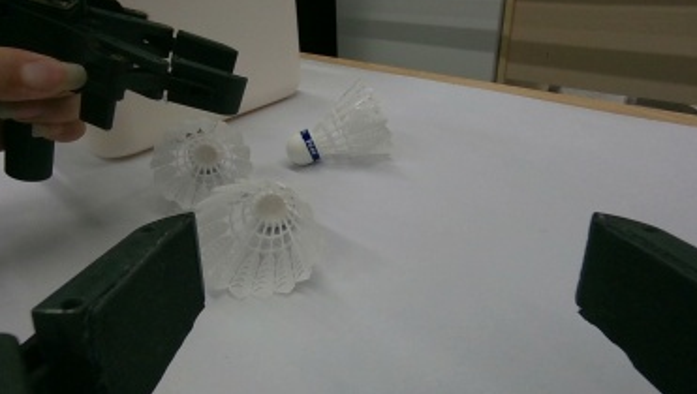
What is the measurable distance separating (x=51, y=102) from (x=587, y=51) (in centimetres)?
146.1

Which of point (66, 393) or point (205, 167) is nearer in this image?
point (66, 393)

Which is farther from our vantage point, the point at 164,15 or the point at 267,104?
the point at 267,104

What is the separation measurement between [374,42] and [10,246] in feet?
5.351

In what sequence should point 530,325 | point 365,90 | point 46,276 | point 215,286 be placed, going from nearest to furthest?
1. point 530,325
2. point 215,286
3. point 46,276
4. point 365,90

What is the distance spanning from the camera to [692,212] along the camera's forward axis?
0.243 meters

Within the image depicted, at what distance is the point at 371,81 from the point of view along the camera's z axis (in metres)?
0.517

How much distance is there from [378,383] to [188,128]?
0.675ft

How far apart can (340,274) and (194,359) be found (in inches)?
3.17

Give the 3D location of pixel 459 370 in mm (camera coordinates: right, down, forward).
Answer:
(45, 70, 163)

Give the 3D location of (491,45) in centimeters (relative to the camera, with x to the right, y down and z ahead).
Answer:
(50.6, -53.5, 144.2)

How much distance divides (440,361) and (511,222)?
0.113m

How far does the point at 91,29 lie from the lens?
225mm

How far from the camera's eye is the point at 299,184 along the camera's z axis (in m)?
0.304

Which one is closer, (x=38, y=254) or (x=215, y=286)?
(x=215, y=286)

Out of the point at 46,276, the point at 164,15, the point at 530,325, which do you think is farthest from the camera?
the point at 164,15

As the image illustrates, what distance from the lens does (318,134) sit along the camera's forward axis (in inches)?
12.40

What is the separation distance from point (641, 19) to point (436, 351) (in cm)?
140.3

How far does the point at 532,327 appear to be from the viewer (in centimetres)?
17.9

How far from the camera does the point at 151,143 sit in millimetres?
368

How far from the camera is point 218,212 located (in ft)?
0.691

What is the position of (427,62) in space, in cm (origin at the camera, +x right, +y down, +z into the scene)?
(31.0, -52.7, 160.5)

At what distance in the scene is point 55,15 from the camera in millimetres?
205
